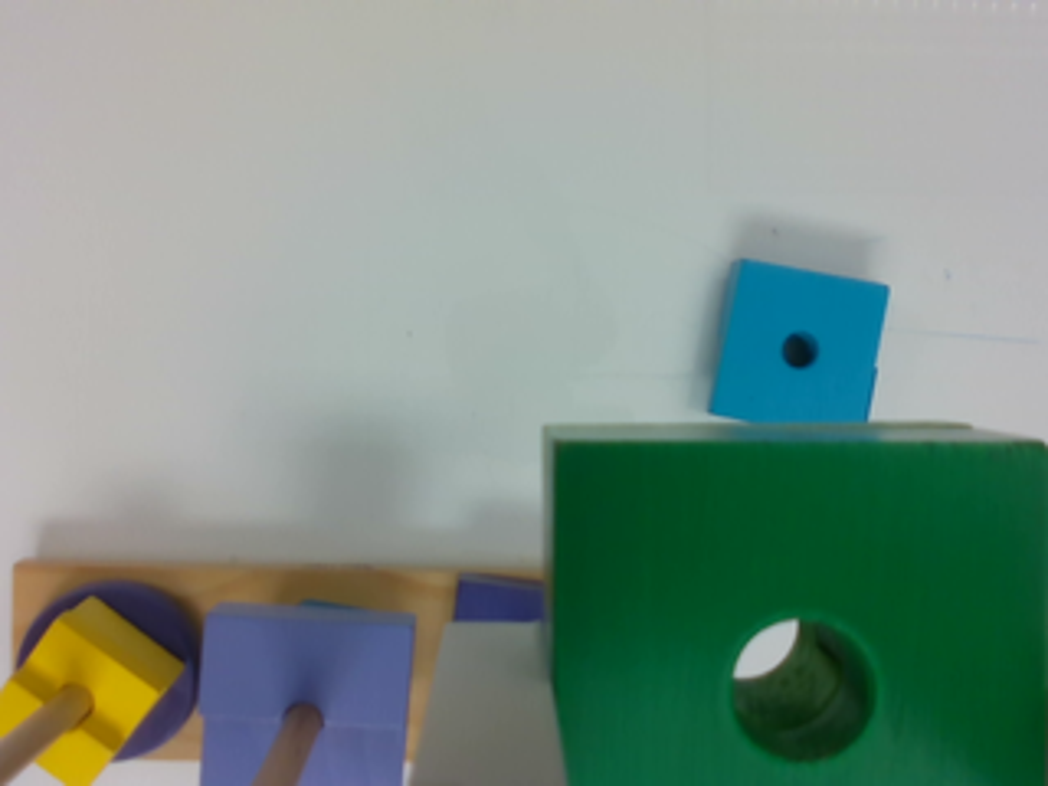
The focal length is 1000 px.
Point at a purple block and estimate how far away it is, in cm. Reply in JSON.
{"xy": [338, 663], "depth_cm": 37.8}
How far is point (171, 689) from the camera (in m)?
0.422
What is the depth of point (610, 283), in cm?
46.8
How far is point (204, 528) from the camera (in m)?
0.461
